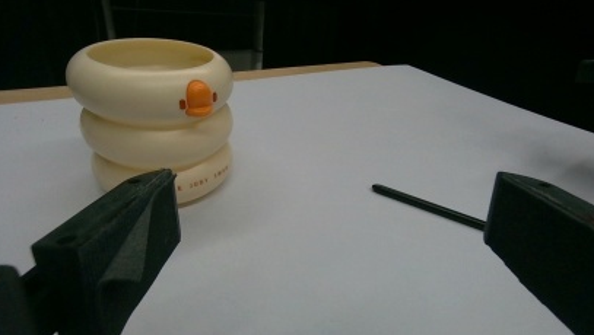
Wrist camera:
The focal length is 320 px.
How far does the cup @ 155,115 lie from the point of view of this shot? Measure in millimetres.
As far as I can tell, the cup @ 155,115 is 188 millimeters from the camera.
Which of the spot at 416,286 and the pen @ 428,206 is the camera farther from?
In terms of distance to the camera, between the spot at 416,286 and the pen @ 428,206 the larger belongs to the pen @ 428,206.
What distance is the spot at 22,54 from the camera at? Measure in millimetres.
The distance between the lens and the spot at 22,54 is 1256 millimeters.
is the spot at 251,306 behind the spot at 559,211 depth-wise
True or false?
True
How far from the camera would you say the spot at 180,8 is? Measure in millimetres.
The depth at the spot at 180,8 is 1573 millimeters.
the depth at the spot at 199,316? Measure in millimetres.
Along the camera's viewing axis, the spot at 199,316 is 164 millimeters out.
If I'm looking through this camera, how far away is the spot at 336,220? Measure in millimetres.
The depth of the spot at 336,220 is 243 millimeters.
